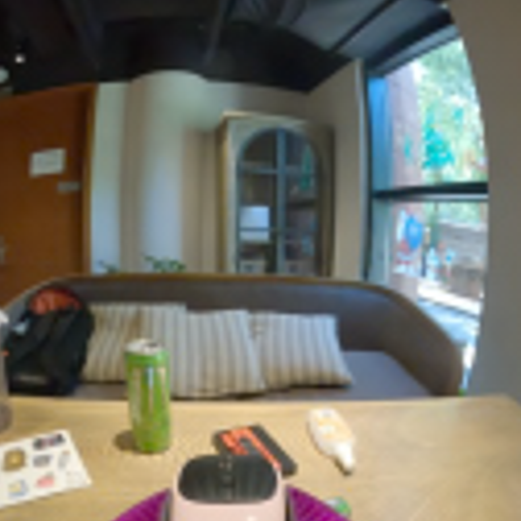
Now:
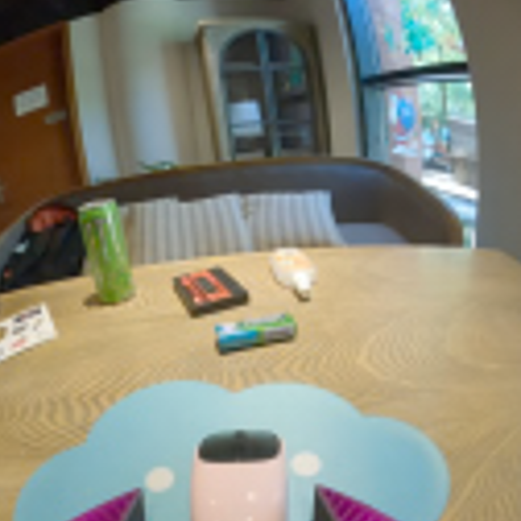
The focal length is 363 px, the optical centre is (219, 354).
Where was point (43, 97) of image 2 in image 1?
[60, 162]
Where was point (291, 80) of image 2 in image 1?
[300, 183]
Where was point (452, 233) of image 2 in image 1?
[454, 366]
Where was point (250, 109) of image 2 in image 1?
[260, 214]
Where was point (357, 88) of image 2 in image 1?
[367, 201]
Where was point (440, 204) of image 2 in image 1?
[444, 337]
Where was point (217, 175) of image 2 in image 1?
[227, 288]
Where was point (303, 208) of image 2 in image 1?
[311, 333]
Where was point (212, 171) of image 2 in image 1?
[223, 283]
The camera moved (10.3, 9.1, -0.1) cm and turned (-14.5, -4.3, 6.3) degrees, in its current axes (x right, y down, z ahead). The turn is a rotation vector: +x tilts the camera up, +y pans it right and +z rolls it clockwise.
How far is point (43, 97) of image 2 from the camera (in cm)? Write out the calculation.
In image 1: (60, 162)
Lens distortion: too large to triangulate
Depth ≈ 213.2 cm
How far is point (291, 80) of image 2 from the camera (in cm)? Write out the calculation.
In image 1: (300, 183)
Lens distortion: too large to triangulate
Depth ≈ 199.2 cm
